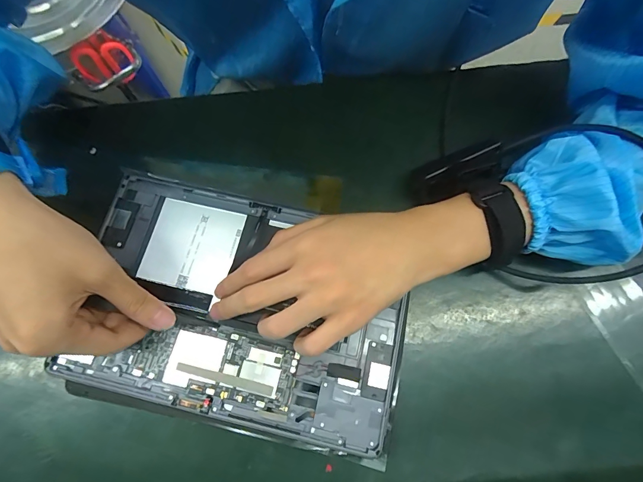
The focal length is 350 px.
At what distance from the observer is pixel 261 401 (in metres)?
0.26

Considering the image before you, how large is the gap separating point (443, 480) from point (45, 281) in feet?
0.96

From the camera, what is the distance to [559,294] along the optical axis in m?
0.29

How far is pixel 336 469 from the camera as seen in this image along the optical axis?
255 mm

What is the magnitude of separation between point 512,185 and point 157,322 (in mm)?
273

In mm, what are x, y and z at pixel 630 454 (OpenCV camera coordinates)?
(229, 158, 260)

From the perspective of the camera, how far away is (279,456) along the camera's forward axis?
25.7 centimetres

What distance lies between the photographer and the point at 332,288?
228 millimetres

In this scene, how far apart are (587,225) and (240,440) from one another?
287 millimetres

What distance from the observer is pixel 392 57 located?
32.3cm

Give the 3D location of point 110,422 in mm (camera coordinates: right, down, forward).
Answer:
(-157, 136, 262)

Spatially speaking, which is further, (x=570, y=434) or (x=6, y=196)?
(x=570, y=434)

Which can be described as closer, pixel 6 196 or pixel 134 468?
pixel 6 196

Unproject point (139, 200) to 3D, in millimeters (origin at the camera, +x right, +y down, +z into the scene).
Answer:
(-157, -35, 302)

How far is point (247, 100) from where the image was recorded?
14.33 inches

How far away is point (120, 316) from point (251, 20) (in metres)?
0.26

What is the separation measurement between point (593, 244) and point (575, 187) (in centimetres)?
4.7

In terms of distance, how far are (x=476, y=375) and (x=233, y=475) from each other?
0.20 m

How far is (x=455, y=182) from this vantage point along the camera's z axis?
0.28 meters

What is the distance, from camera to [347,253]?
233 mm
